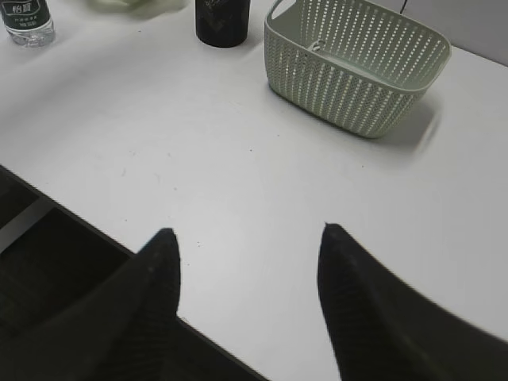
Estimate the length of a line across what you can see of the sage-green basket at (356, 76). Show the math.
Physical span ≈ 19.6 cm
Edge pixels: (266, 17), (422, 95)
Apparent span = √((422 − 266)² + (95 − 17)²) = 174 px
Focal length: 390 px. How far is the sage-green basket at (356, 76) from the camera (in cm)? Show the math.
Depth = focal length × physical span / apparent span = 390 × 19.6 / 174 = 43.9 cm
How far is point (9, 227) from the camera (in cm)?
110.8
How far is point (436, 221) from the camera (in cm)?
40.3
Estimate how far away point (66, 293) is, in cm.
102.7
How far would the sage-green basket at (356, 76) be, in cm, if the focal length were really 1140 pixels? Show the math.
Depth = focal length × physical span / apparent span = 1140 × 19.6 / 174 = 128.4 cm
